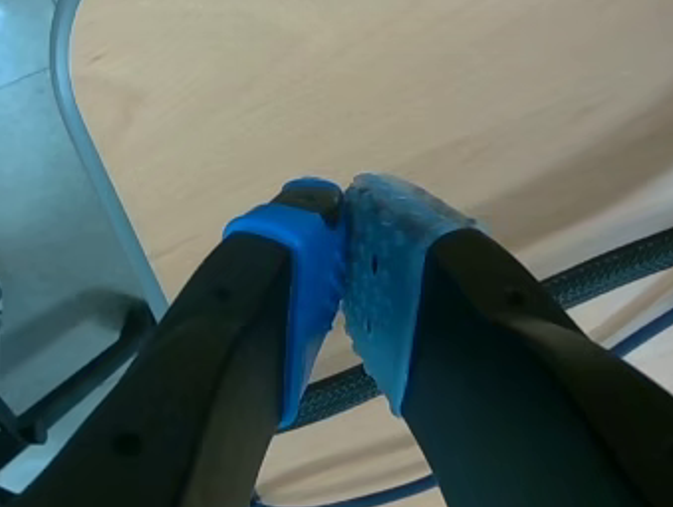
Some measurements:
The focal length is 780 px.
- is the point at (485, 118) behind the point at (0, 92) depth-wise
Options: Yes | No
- No
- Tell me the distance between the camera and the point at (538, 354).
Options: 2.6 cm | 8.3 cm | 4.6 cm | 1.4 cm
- 8.3 cm
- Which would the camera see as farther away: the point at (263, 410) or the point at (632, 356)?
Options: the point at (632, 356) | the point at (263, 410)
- the point at (632, 356)
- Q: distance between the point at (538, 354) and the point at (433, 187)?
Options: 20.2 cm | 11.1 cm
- 20.2 cm
